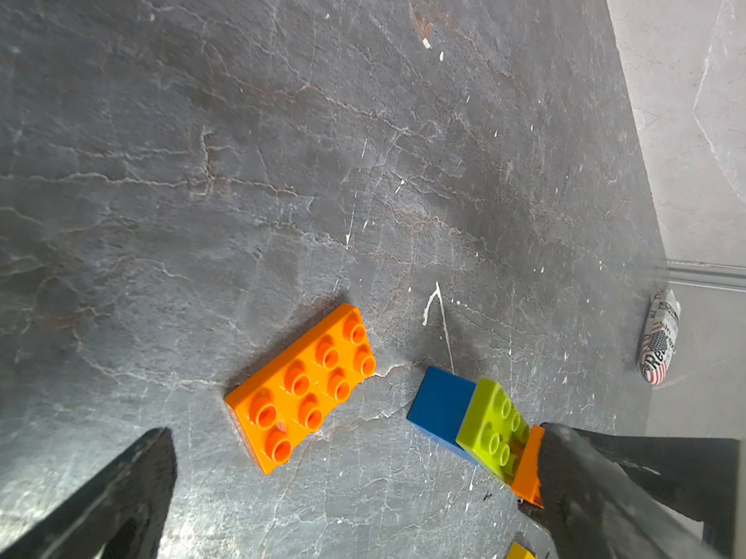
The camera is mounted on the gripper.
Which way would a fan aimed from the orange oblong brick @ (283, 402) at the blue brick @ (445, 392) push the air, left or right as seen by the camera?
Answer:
Right.
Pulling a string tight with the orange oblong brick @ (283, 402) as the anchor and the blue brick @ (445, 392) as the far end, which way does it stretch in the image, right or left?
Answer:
Right.
